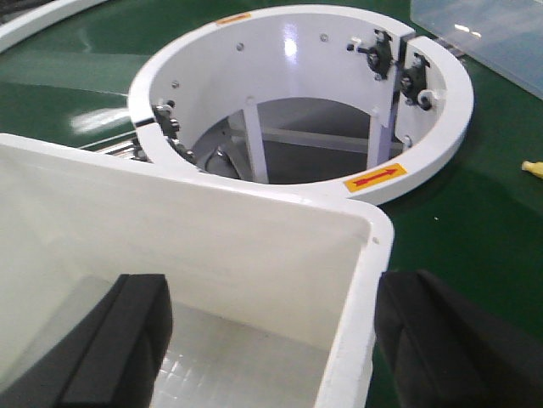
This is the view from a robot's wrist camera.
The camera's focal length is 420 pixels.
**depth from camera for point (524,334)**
approximately 8.4 cm

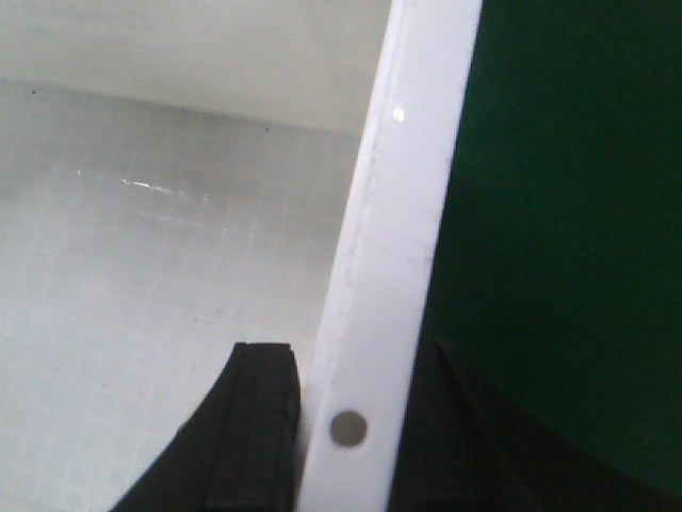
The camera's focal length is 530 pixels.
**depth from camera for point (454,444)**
approximately 8.6 cm

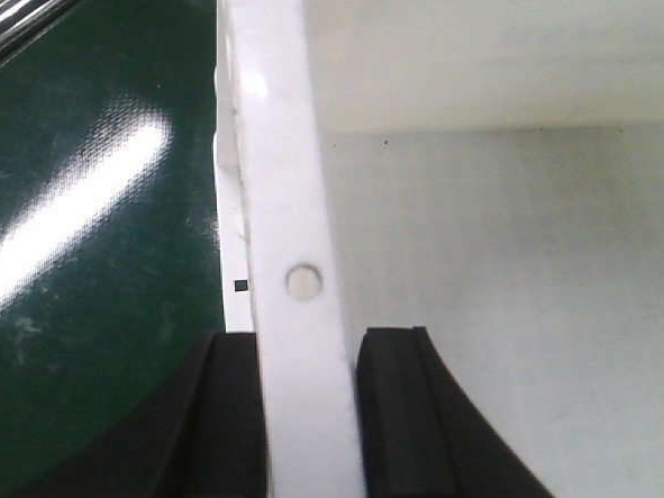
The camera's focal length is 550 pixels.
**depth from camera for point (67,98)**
approximately 43.8 cm

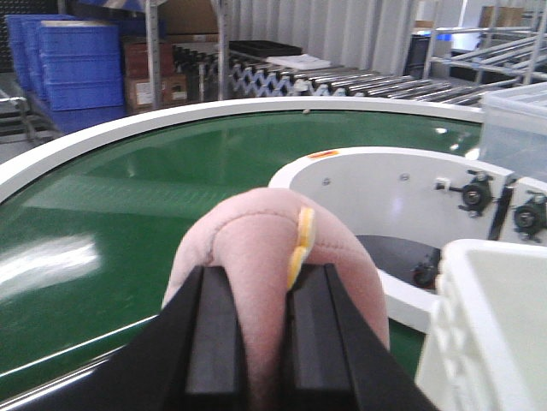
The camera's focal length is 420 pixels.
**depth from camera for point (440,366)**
approximately 30.0 cm

